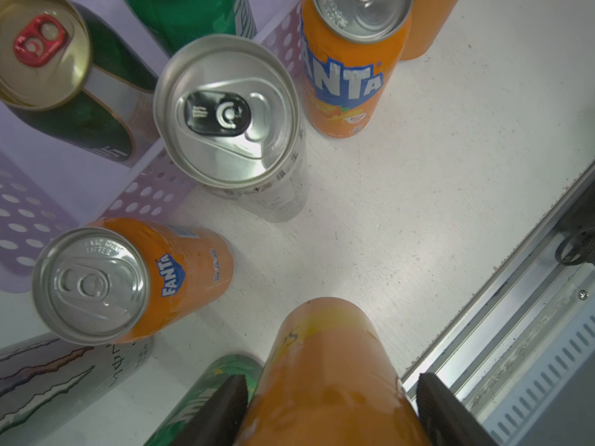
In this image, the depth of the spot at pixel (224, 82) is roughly 11 cm.
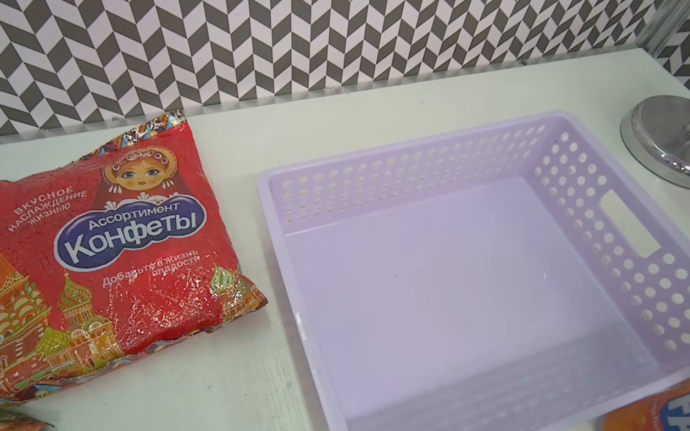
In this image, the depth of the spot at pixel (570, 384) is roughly 34 cm.
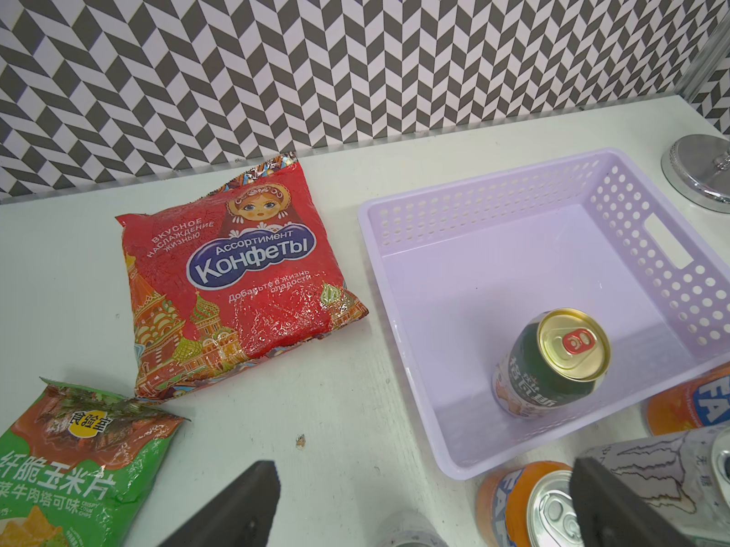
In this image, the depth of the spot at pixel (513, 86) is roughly 51 cm.
